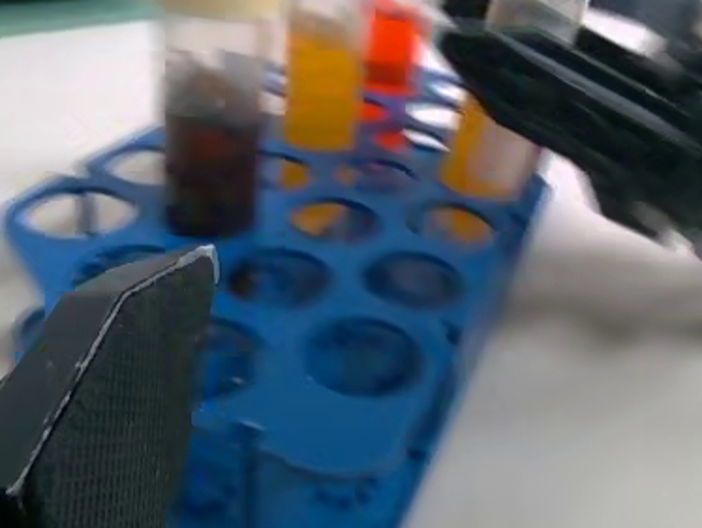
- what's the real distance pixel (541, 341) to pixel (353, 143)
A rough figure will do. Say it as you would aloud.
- Ninety-nine millimetres.
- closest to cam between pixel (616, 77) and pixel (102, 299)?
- Pixel (102, 299).
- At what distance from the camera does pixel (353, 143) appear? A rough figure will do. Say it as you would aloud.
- Two hundred seventy-seven millimetres.
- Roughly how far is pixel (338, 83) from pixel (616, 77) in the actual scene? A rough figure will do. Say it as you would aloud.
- Ninety-eight millimetres.
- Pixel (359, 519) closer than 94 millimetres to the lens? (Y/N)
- N.
